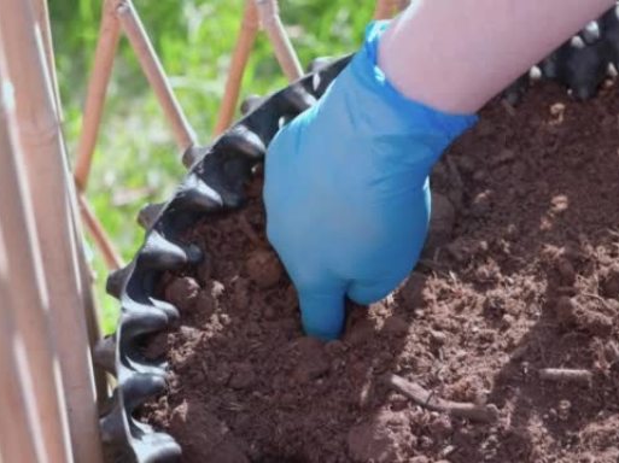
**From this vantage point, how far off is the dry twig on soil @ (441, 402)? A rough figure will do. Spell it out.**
one thousand one hundred seventy-three millimetres

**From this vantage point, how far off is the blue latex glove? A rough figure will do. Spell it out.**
one thousand one hundred sixty-one millimetres

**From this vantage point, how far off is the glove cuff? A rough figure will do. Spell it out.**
one thousand one hundred thirty-eight millimetres

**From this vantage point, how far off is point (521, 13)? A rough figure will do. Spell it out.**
one thousand one hundred nineteen millimetres

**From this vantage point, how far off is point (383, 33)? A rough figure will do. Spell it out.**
one thousand one hundred sixty millimetres

